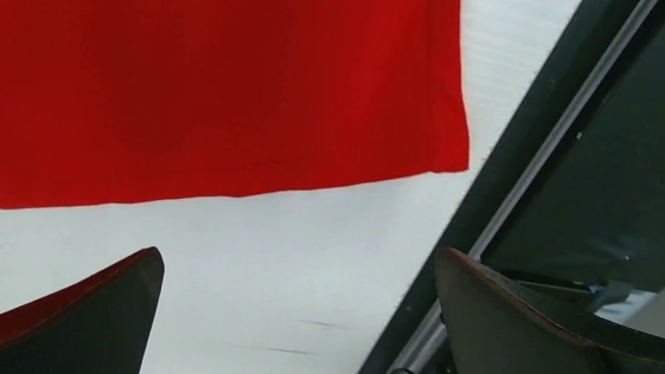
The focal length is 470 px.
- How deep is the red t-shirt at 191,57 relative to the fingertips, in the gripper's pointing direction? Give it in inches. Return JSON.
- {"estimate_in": 3.9}
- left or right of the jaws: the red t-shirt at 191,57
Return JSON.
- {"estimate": "left"}
